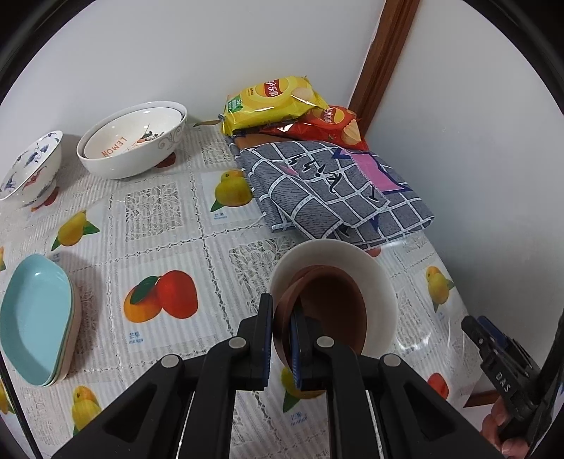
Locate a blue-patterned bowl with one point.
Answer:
[30,169]

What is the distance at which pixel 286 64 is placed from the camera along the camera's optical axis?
348mm

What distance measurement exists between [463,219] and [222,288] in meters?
0.48

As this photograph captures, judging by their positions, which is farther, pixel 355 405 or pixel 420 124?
pixel 420 124

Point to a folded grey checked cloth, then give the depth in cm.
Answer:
(331, 186), 29.0 cm

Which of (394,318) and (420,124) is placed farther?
(420,124)

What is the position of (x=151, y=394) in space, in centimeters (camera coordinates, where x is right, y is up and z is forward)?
(-4.0, -4.7, 4.7)

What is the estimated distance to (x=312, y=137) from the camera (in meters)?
0.36

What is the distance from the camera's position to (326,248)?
19.9cm

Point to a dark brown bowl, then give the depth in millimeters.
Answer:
(331,311), 126 millimeters

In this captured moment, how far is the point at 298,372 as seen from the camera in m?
0.07

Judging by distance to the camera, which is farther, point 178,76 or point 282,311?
point 178,76

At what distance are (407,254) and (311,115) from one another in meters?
0.30

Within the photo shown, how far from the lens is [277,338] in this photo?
9.9 centimetres

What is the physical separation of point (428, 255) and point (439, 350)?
0.16 metres

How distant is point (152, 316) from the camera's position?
181 millimetres

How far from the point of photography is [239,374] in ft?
0.21

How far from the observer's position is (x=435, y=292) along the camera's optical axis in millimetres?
264

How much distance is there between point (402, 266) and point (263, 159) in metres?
0.24

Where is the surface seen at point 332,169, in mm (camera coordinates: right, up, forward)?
(80, 113, 300)

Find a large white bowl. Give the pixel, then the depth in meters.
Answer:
[134,141], 0.300 meters
